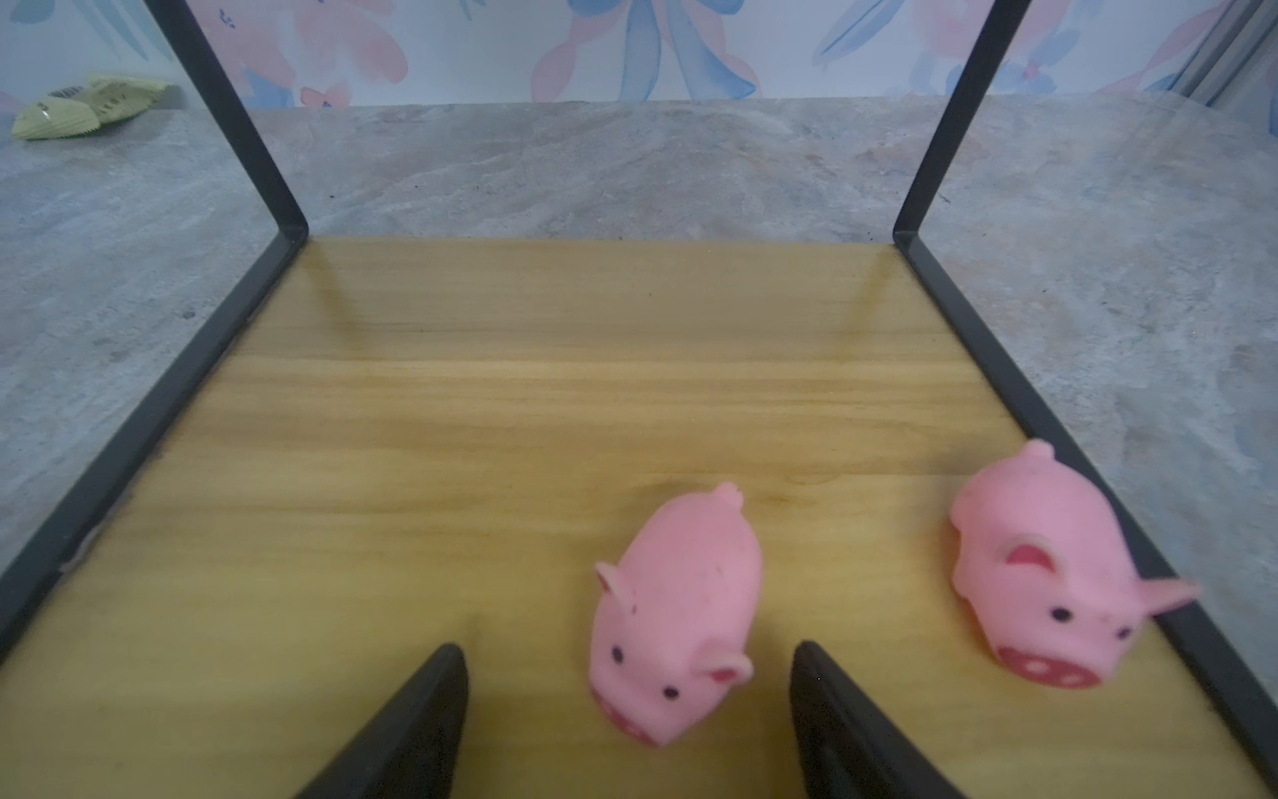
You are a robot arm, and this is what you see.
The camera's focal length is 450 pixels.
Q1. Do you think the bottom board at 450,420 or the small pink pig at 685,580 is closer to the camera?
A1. small pink pig

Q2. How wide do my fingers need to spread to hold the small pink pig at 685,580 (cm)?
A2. 3.0

